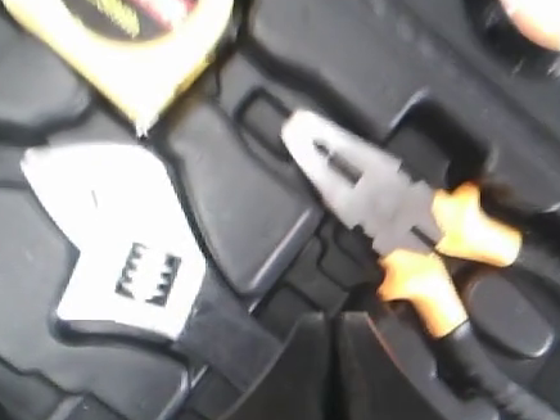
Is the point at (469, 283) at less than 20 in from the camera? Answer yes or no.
Yes.
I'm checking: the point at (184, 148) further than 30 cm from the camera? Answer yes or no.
No.
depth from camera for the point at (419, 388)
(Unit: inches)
7.6 in.
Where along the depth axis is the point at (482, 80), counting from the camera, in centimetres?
19.6 cm.
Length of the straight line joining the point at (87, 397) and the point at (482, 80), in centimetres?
15.2 cm.
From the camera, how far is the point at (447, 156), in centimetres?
20.9 cm.
